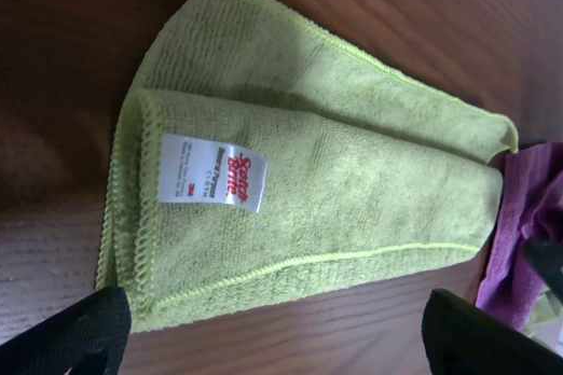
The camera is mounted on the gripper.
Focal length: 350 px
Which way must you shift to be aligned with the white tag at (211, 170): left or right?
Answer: left
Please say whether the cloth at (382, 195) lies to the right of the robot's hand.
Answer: yes
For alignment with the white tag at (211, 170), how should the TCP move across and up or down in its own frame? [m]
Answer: left 0.020 m, up 0.023 m
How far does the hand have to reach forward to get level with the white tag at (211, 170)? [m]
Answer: 0.037 m
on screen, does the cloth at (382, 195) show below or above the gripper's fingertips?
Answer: above
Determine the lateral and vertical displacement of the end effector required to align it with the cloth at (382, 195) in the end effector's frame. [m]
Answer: right 0.064 m, down 0.024 m
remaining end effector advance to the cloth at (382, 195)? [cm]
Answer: 10.7 cm
